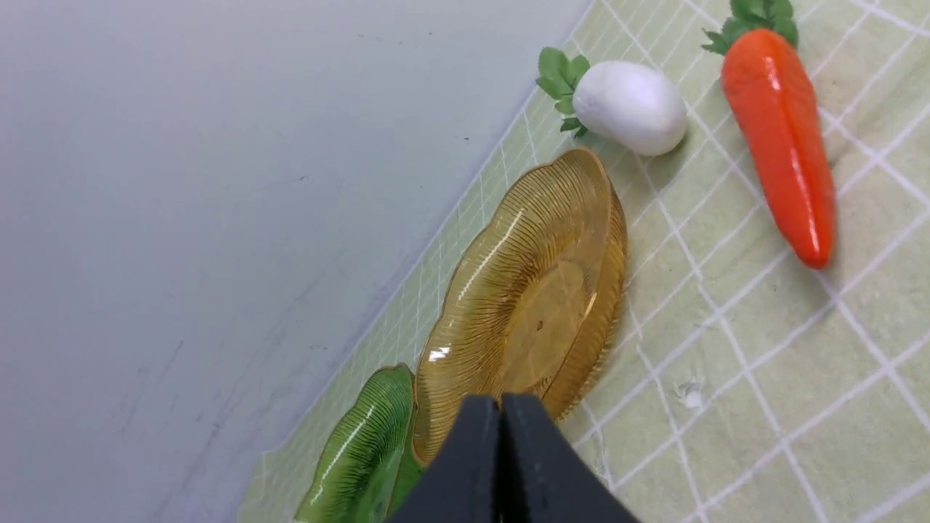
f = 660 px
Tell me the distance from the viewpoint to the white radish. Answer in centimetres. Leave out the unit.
40.7

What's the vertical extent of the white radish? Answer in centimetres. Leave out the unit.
5.5

